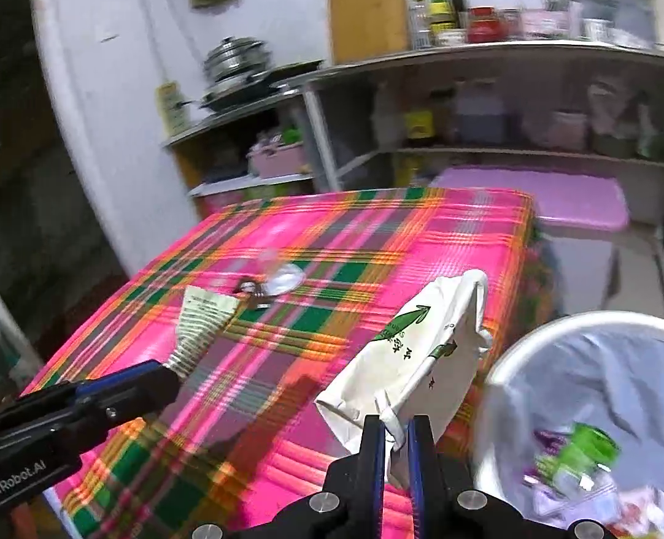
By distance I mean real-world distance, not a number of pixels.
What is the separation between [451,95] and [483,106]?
120 millimetres

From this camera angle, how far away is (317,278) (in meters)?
0.40

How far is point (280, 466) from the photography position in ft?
0.69

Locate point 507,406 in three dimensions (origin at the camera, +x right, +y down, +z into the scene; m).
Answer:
(0.129, 0.099, 0.243)

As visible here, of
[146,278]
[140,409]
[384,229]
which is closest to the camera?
[140,409]

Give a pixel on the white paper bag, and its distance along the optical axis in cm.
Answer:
[420, 364], 13.4 cm

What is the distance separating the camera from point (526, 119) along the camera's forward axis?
0.98m

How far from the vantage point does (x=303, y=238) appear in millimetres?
497

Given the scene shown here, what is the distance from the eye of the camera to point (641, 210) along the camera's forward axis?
980mm

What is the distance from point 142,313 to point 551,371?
0.49 meters

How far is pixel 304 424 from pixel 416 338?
0.13 meters

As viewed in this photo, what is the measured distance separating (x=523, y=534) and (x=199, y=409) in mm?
276

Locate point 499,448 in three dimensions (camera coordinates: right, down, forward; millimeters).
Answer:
(115, 123, 222)

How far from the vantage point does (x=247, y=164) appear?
139.6cm

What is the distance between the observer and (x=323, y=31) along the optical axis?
1312 mm

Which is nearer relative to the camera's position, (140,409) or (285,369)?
(140,409)

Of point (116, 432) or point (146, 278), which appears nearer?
point (116, 432)

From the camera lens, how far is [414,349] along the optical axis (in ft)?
0.46
